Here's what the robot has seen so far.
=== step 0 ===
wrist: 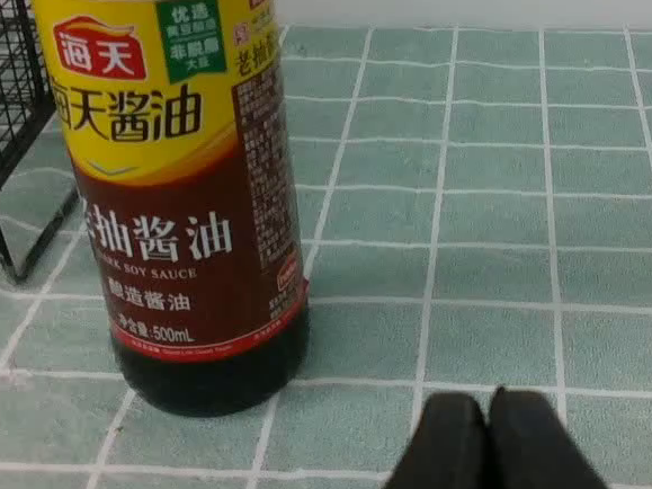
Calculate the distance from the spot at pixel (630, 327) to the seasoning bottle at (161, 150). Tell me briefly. I'd say 18.7 cm.
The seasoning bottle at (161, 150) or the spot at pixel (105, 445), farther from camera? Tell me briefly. The spot at pixel (105, 445) is further away.
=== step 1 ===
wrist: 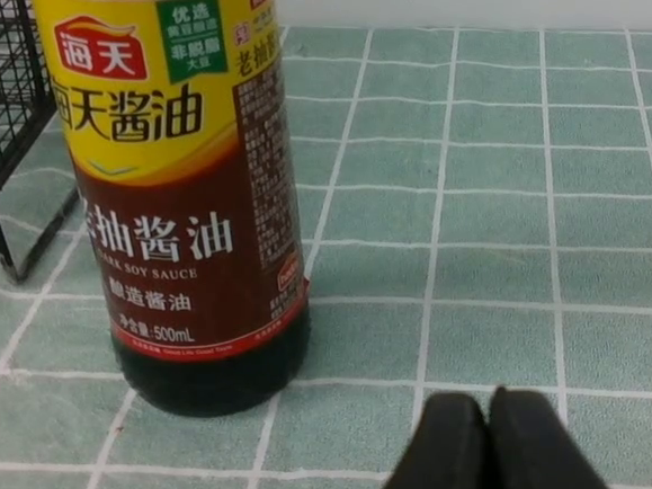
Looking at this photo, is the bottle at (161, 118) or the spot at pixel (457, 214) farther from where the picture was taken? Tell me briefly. That's the spot at pixel (457, 214).
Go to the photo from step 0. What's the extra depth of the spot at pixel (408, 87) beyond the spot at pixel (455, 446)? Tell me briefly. Around 40.4 cm deeper.
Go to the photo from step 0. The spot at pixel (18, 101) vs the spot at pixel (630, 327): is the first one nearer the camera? No.
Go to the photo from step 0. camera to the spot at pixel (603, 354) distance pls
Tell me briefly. Depth: 34.9 cm.
